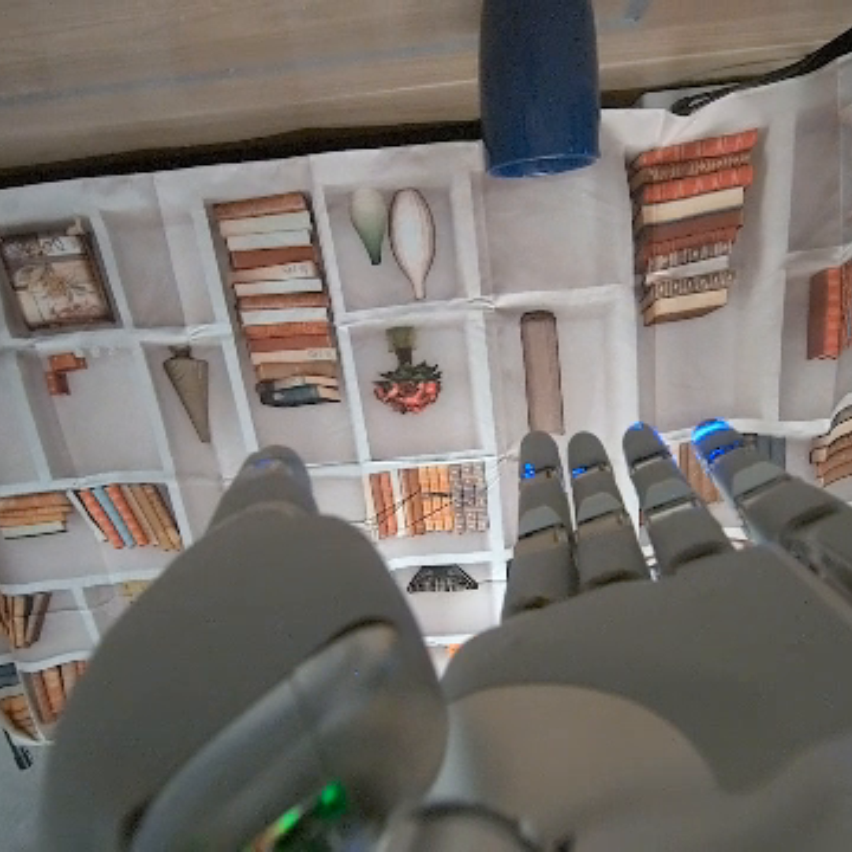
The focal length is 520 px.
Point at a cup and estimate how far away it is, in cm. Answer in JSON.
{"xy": [543, 88], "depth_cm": 33.2}
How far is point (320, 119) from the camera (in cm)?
61.6
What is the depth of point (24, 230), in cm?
71.3
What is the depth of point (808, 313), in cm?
66.2
